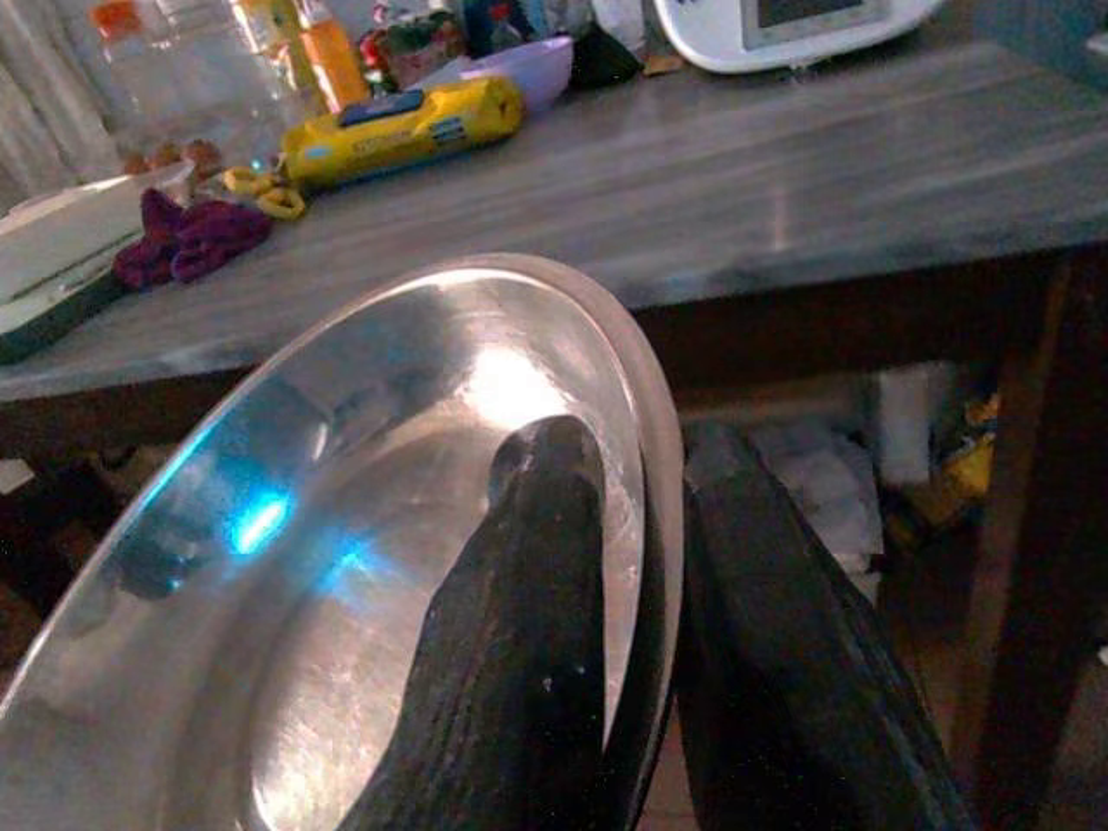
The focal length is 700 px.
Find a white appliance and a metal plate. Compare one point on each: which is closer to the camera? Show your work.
White appliance: pixel (724, 35), depth: about 64.2 cm
Metal plate: pixel (213, 679), depth: about 16.9 cm
Depths: 16.9 < 64.2
Closer to the camera: metal plate
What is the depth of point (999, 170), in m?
0.39
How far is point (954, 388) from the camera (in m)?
0.84
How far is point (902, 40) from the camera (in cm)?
68.1
